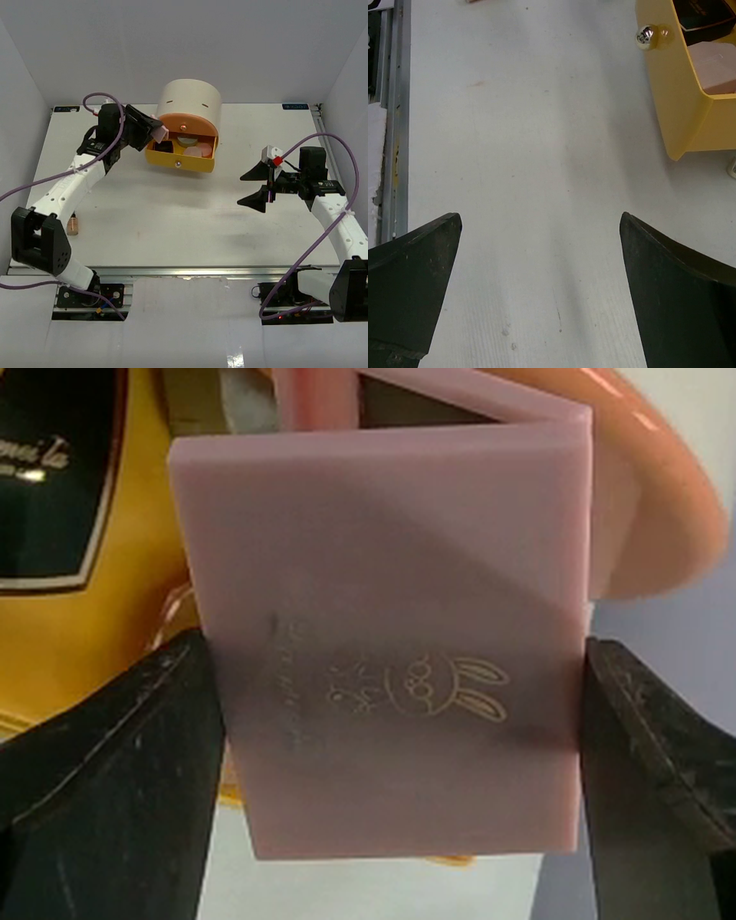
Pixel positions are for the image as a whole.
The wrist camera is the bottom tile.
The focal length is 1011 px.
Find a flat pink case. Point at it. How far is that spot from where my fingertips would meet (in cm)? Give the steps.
Where the fingertips would meet: at (401, 650), depth ~ 14.9 cm
Flat pink case: at (406, 644), depth ~ 13.8 cm
Ahead = object depth - fingertip depth = 13.8 - 14.9 = -1.1 cm
Right of the fingertips ~ 0.1 cm
Down from the fingertips ~ -0.2 cm
Distance = sqrt(ahead**2 + right**2 + down**2) = sqrt((-1.1)**2 + 0.1**2 + (-0.2)**2) = 1.1 cm
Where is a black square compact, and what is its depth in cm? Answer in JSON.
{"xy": [22, 464], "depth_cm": 22.9}
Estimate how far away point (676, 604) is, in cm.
83.4
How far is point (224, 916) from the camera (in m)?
0.484
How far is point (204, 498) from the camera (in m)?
0.129
